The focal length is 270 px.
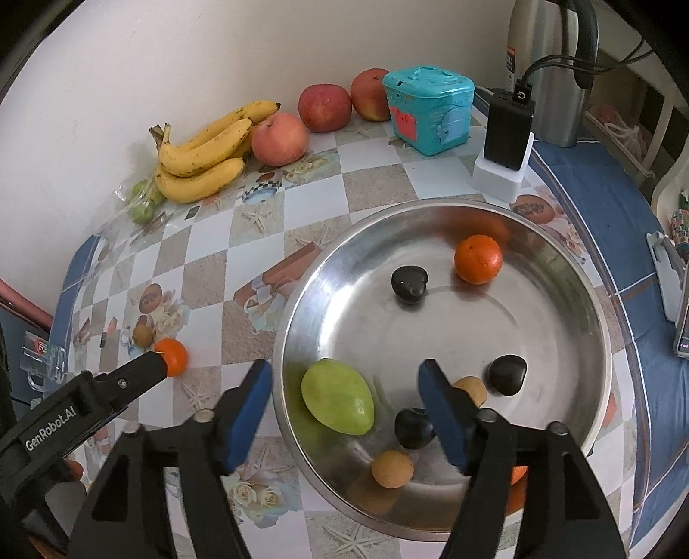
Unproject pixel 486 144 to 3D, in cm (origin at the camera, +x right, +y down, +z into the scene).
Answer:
(12.6, -13.3, 17.9)

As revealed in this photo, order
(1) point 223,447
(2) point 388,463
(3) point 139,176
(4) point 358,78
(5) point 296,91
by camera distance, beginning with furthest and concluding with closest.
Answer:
1. (3) point 139,176
2. (5) point 296,91
3. (4) point 358,78
4. (2) point 388,463
5. (1) point 223,447

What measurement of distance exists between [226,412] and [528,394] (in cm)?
18.2

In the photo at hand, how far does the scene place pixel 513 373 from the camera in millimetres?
133

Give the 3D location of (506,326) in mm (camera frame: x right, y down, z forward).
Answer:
(119, 22, 165)

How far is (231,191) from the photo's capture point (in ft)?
1.002

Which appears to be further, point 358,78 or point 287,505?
point 358,78

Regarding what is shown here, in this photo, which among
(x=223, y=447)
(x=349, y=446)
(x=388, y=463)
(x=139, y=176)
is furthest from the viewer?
(x=139, y=176)

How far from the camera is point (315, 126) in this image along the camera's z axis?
0.970 ft

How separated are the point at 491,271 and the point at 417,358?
0.079 metres

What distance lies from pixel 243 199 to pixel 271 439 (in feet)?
0.847

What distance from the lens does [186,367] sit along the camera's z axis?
0.708ft

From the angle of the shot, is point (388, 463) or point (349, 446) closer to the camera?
point (388, 463)

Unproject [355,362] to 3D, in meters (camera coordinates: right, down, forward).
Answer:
(0.008, 0.047, 0.182)

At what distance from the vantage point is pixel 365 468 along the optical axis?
0.145 meters

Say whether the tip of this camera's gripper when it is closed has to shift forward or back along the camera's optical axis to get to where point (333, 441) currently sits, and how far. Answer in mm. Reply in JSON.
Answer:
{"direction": "forward", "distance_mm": 24}

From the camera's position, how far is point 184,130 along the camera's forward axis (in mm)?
331

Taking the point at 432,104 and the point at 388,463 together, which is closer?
the point at 388,463

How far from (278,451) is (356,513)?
0.079m

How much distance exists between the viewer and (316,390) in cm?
14.6

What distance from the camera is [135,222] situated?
1.106 ft

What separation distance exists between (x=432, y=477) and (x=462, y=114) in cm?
32.0

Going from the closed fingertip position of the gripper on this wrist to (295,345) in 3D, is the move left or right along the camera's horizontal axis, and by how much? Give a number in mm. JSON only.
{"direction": "left", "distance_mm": 33}

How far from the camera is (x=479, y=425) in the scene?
0.067 m

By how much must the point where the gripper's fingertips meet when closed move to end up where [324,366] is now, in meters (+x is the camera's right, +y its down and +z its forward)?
(-0.012, 0.005, 0.024)

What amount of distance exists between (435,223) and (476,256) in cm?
4.5

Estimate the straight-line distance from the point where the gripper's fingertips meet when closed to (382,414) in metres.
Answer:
0.060
